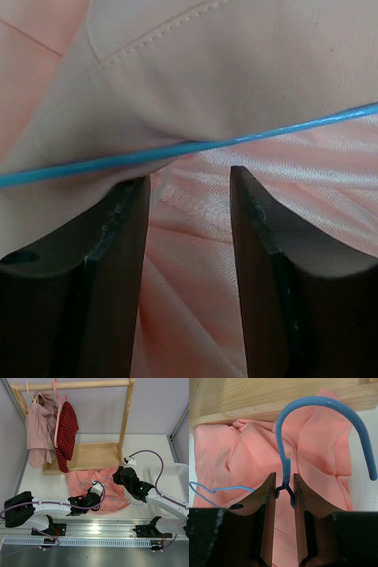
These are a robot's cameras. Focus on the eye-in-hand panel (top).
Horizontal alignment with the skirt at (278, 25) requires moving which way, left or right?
Right.
